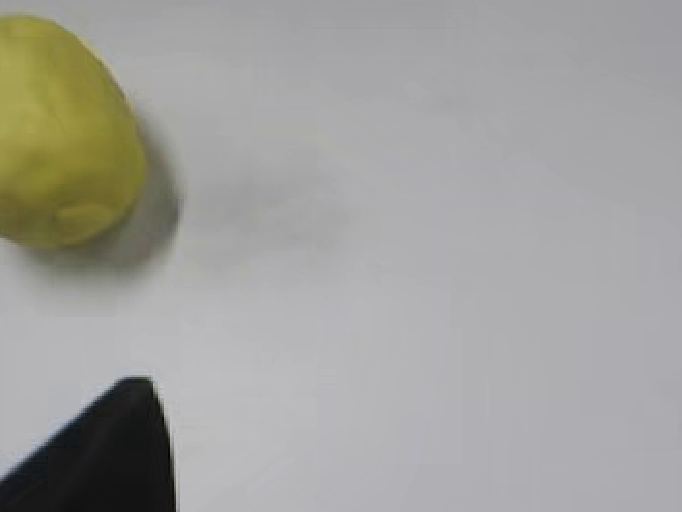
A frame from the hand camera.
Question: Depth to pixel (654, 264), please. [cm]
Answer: 34.4

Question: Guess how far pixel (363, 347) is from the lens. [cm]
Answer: 34.4

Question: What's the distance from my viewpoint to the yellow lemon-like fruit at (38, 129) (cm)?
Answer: 32.5

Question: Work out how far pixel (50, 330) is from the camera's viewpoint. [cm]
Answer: 36.0

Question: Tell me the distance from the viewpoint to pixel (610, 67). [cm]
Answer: 37.9

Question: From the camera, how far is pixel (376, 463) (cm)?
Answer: 32.7

